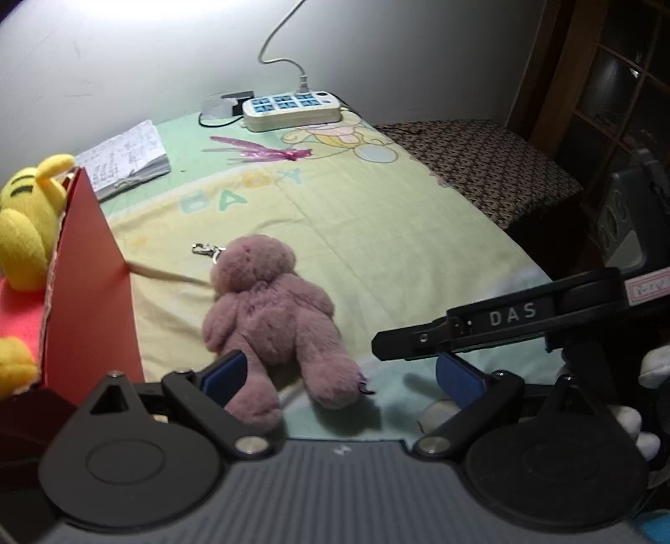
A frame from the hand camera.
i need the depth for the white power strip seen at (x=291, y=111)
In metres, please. I'd say 0.455 metres.
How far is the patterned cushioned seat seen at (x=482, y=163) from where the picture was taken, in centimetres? I'd say 74.0 centimetres.
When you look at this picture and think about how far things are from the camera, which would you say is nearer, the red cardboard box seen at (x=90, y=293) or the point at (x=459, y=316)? The point at (x=459, y=316) sits closer.
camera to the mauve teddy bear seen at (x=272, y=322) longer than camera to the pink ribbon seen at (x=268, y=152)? no
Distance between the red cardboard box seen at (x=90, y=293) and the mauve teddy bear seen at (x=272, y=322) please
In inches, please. Somewhere around 5.0 inches.
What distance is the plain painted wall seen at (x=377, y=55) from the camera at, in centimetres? I'd estimate 62.2 centimetres.
